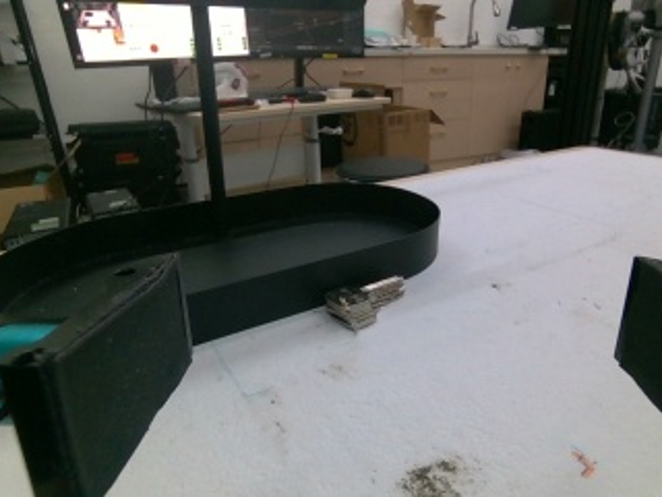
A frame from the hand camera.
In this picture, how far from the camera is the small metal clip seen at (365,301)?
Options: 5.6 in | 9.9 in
9.9 in
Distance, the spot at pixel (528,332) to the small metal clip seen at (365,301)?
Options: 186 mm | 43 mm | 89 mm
89 mm
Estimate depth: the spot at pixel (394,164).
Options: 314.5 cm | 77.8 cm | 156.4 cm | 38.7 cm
156.4 cm
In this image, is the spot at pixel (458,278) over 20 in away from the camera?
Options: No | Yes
No
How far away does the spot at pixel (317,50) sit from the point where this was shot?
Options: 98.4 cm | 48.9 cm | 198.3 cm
198.3 cm
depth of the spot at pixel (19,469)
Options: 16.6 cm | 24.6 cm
16.6 cm
